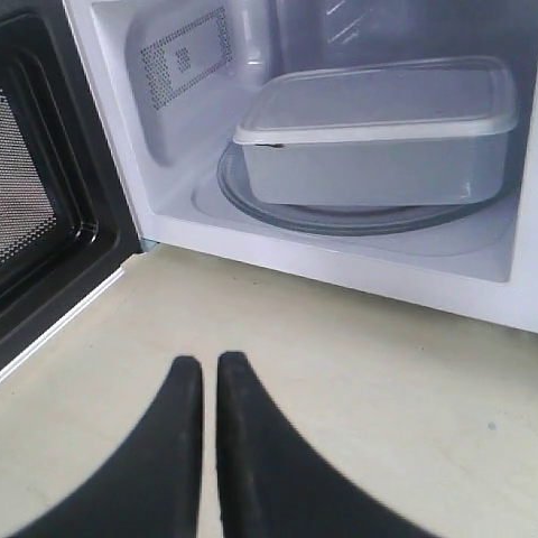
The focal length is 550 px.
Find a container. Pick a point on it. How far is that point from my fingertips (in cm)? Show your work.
Where the fingertips would meet: pixel (204, 393), depth ≈ 12.0 cm
Container: pixel (377, 128), depth ≈ 35.5 cm
Forward = object depth - fingertip depth = 35.5 - 12.0 = 23.5 cm
Right of the fingertips ≈ 11.0 cm
Down from the fingertips ≈ -10.8 cm
Straight-line distance = √(forward² + right² + down²) = √(23.5² + 11.0² + (-10.8)²) = 28.1 cm
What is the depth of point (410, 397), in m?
0.338
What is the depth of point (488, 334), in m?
0.366
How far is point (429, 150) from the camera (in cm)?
35.4
